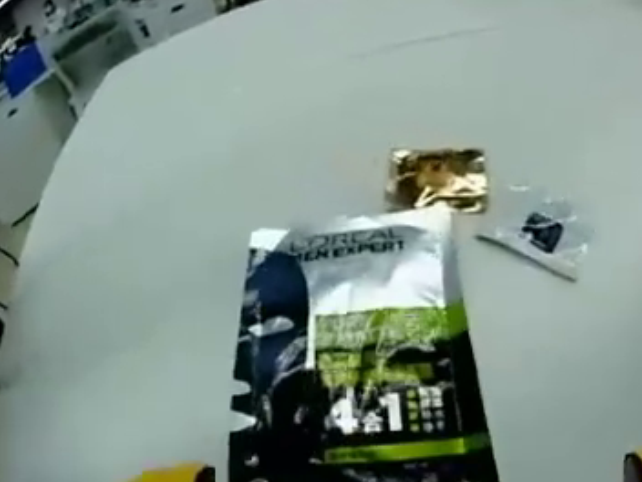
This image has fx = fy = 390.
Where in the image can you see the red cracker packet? I can't find the red cracker packet in this picture.
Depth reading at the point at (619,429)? Maybe 11 cm.
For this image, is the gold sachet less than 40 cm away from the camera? Yes
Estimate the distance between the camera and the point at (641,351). Approximately 13 cm.
